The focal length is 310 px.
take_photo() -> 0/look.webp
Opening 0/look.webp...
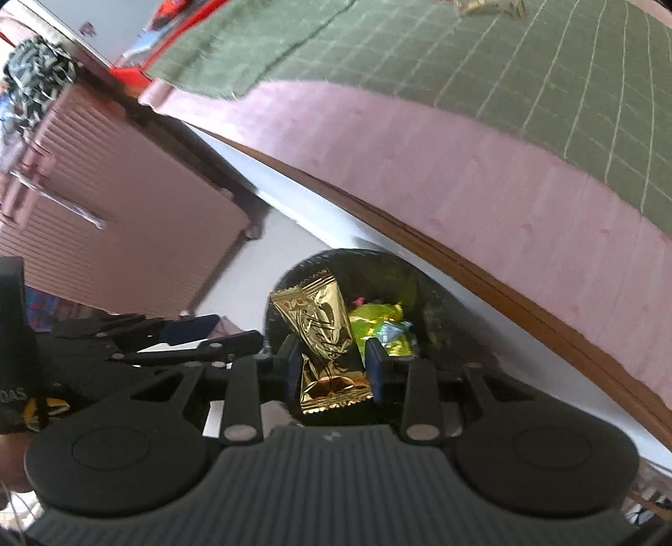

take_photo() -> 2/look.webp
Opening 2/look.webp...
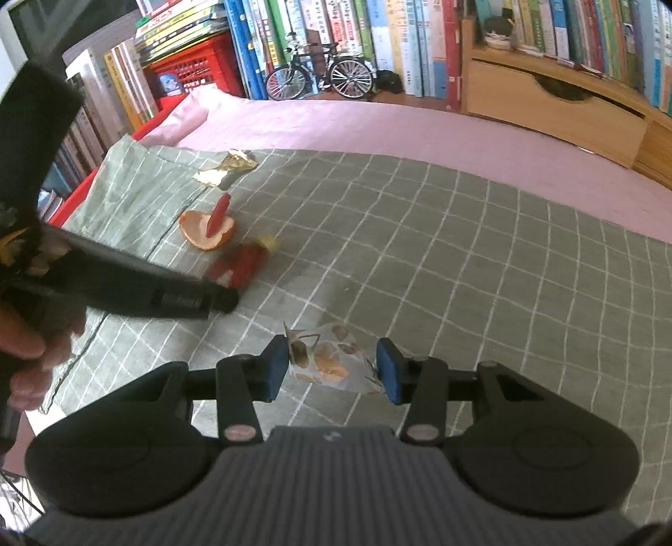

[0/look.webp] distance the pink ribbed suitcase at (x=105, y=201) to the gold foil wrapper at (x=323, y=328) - 702mm.
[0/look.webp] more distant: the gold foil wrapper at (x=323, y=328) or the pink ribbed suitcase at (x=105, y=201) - The pink ribbed suitcase.
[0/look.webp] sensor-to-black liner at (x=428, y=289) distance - 412mm.
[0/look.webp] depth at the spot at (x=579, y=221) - 127mm.
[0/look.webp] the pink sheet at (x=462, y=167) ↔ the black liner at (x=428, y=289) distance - 272mm.
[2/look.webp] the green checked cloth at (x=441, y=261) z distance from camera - 216mm.
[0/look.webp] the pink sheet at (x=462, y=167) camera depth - 160mm.
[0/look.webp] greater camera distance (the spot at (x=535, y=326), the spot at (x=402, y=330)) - The spot at (x=402, y=330).
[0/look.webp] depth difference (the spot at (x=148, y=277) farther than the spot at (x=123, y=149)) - 252mm.
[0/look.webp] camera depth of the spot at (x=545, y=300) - 128mm.
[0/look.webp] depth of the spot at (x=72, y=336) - 157mm.
